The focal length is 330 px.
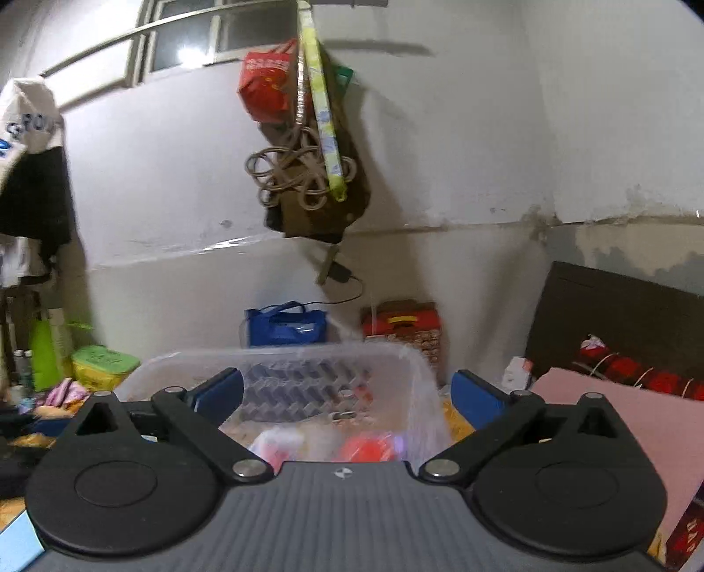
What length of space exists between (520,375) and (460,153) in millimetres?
784

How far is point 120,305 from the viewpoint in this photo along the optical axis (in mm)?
975

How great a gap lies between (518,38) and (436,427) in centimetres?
150.4

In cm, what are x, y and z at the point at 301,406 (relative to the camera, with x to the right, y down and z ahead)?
(-4.7, 11.1, 31.0)

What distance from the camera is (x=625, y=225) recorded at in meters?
0.696

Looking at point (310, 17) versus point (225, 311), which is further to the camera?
point (225, 311)

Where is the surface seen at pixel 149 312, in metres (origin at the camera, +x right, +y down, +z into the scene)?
(-0.694, 0.062, 0.990)

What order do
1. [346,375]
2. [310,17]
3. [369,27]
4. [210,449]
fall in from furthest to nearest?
[369,27] → [310,17] → [346,375] → [210,449]

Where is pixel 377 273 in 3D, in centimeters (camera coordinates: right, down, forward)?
(9.0, -6.6, 104.4)

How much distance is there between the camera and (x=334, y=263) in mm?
994

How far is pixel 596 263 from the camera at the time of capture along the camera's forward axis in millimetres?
853

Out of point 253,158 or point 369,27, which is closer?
point 253,158

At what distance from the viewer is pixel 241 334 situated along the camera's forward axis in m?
1.033

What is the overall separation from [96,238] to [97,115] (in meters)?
0.495

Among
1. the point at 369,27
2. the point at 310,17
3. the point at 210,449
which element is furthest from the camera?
the point at 369,27

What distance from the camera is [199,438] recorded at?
64 mm

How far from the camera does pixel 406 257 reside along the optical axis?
1.043 m

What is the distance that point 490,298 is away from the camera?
1.096m

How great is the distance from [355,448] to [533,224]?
1.128 meters

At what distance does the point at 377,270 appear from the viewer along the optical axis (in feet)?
3.419

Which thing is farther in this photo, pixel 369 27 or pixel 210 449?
pixel 369 27

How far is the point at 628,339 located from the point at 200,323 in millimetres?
1300

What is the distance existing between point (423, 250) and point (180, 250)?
0.800 m
